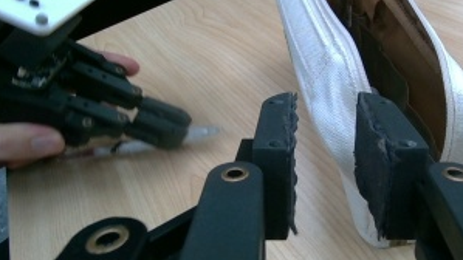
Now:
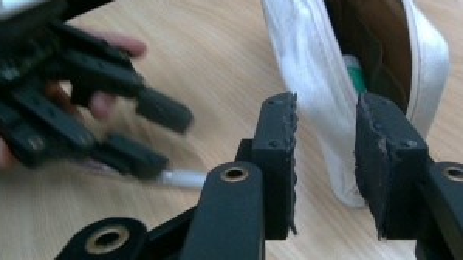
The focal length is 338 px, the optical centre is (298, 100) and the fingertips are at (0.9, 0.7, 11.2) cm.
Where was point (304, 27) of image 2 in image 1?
[337, 74]
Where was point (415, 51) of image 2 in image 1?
[450, 101]
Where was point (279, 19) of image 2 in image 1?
[309, 60]
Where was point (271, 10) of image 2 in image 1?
[299, 48]
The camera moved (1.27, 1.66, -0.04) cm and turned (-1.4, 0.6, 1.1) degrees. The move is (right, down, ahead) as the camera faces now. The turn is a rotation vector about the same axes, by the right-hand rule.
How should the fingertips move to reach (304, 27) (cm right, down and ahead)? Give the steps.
Same point in image 1: (337, 74)
Lens distortion: small
Without the rotation = (337, 74) rotated by (1.4, -0.6, -1.1) degrees = (333, 65)
Disparity in y = 65 - 27 = 38 px
Pixels from centre = 65 - 100 = -35 px
Depth = (focal length · move down - pixels from centre · move ahead) / disparity = (338 · 1.66 - (-35) · (-0.04)) / 38 = (561.08 - 1.4) / 38 = 559.68 / 38 = 14.7 cm
Right of the camera = (x - centre x) · depth / focal length = (304 - 298) · 14.7 / 338 = 0.3 cm
Down from the camera = (y - centre y) · depth / focal length = (27 - 100) · 14.7 / 338 = -3.2 cm
Offset = (right, down, depth) - fingertips = (0.3, -3.2, 14.7) - (0.9, 0.7, 11.2) = (-0.6, -3.9, 3.5) cm
Is that point where the fingertips would close? no
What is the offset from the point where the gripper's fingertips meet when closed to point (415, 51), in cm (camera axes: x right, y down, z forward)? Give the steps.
Same point in image 1: (450, 101)
Lens distortion: small
Without the rotation = (450, 101) rotated by (1.4, -0.6, -1.1) degrees = (446, 90)
Disparity in y = 90 - 51 = 39 px
Pixels from centre = 90 - 100 = -10 px
Depth = (focal length · move down - pixels from centre · move ahead) / disparity = (338 · 1.66 - (-10) · (-0.04)) / 39 = (561.08 - 0.4) / 39 = 560.68 / 39 = 14.4 cm
Right of the camera = (x - centre x) · depth / focal length = (415 - 298) · 14.4 / 338 = 5.0 cm
Down from the camera = (y - centre y) · depth / focal length = (51 - 100) · 14.4 / 338 = -2.1 cm
Offset = (right, down, depth) - fingertips = (5.0, -2.1, 14.4) - (0.9, 0.7, 11.2) = (4.1, -2.8, 3.2) cm
Is that point where the fingertips would close? no
